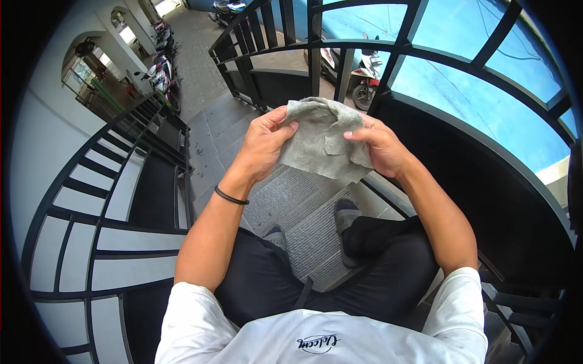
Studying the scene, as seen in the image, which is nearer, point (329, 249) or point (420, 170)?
point (420, 170)

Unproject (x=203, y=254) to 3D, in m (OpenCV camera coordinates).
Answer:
(-0.144, 0.104, 0.250)

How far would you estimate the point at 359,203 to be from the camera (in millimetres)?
795

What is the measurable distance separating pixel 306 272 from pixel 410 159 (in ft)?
2.14

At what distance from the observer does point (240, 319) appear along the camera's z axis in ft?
1.00

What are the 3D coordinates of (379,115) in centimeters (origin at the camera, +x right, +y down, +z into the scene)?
(19.8, -17.1, 39.3)

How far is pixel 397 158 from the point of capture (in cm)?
24.5

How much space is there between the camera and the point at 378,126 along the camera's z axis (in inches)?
10.31

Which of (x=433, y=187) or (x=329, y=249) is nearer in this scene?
(x=433, y=187)

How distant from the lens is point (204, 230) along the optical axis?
0.832ft

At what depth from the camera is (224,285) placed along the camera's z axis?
0.31m

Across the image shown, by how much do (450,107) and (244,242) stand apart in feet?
8.87

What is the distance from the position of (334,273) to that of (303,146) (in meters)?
0.63

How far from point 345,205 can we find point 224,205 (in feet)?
1.99

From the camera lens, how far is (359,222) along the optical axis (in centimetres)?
61.8

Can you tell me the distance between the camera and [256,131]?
0.836 feet

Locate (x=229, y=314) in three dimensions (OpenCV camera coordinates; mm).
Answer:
(-138, 264, 302)

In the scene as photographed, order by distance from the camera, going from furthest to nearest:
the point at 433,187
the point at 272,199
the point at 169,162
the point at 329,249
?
the point at 169,162 > the point at 272,199 > the point at 329,249 > the point at 433,187

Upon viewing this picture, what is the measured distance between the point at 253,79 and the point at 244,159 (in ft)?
3.59

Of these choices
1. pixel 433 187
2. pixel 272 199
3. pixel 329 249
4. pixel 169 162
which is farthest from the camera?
pixel 169 162

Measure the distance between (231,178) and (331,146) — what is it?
0.538ft

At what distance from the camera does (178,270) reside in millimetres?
244

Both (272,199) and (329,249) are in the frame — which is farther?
(272,199)
